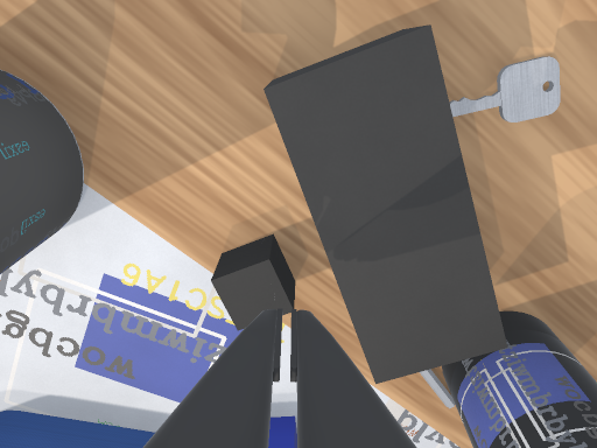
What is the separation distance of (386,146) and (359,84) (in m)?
0.021

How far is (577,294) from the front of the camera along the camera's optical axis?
0.671 ft

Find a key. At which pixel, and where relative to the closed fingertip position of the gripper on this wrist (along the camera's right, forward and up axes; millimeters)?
[519, 91], offset (87, 31, 78)

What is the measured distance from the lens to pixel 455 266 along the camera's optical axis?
0.512 ft

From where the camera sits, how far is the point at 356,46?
16.7 cm

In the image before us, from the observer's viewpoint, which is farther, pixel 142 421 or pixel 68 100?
pixel 142 421

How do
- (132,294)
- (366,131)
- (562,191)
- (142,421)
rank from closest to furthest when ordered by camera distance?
(366,131)
(562,191)
(132,294)
(142,421)

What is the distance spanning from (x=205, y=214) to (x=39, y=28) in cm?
9.2

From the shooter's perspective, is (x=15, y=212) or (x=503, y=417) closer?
(x=15, y=212)

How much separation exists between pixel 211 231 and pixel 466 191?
10.6 centimetres

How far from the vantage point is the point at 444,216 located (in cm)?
14.9

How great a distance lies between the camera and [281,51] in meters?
0.168

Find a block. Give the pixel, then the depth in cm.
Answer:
(392,202), 14.8 cm

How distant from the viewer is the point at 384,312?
16.3 centimetres

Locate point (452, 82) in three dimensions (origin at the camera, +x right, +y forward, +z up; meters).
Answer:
(0.059, 0.171, 0.054)

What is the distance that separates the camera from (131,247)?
20.0 centimetres

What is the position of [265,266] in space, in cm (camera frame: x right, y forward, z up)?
(-1.3, 17.3, -1.6)

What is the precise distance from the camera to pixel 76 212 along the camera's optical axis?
19.4cm

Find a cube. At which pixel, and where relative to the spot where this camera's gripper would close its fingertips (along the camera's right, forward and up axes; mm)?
(254,280), offset (-14, 37, 6)

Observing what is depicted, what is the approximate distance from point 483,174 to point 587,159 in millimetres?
41
